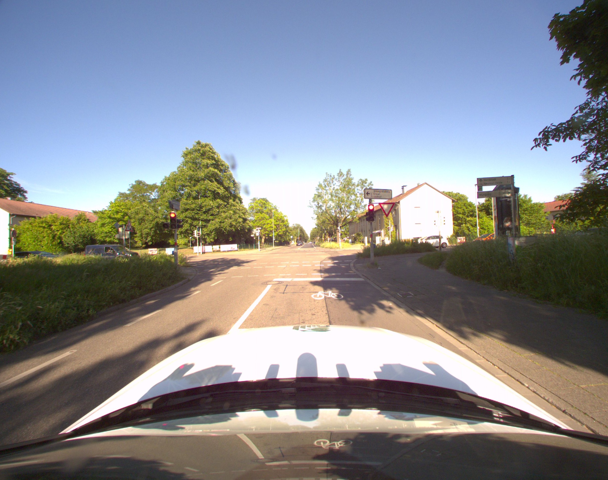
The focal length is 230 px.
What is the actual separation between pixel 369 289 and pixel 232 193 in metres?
33.8

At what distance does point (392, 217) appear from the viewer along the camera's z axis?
35617 mm

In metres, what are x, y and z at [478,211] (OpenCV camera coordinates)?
(26.72, -4.13, 35.63)

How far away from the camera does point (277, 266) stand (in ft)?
42.5

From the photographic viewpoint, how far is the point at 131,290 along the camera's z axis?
253 inches

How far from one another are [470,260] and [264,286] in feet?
22.4

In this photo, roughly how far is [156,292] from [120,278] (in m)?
1.03

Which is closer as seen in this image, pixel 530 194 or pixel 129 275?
pixel 129 275

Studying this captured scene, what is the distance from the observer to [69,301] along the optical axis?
498cm

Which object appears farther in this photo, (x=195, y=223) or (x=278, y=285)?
(x=195, y=223)

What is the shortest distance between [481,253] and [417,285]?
2.55 metres

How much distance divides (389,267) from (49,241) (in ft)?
149

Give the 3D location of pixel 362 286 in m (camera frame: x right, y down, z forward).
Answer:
(1.75, 1.51, 7.29)

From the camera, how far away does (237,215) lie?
103ft

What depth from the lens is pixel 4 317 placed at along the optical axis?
376 centimetres

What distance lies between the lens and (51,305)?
168 inches

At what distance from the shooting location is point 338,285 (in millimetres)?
7347

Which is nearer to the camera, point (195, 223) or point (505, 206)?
point (505, 206)

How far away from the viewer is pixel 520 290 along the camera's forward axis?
17.8 feet

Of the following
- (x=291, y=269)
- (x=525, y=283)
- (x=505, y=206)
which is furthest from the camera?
(x=505, y=206)

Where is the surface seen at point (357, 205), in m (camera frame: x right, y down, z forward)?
(7.90, -5.24, 36.26)

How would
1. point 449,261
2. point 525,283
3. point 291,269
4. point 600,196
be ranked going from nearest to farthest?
point 525,283 < point 600,196 < point 449,261 < point 291,269

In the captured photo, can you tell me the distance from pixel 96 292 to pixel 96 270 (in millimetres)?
2269
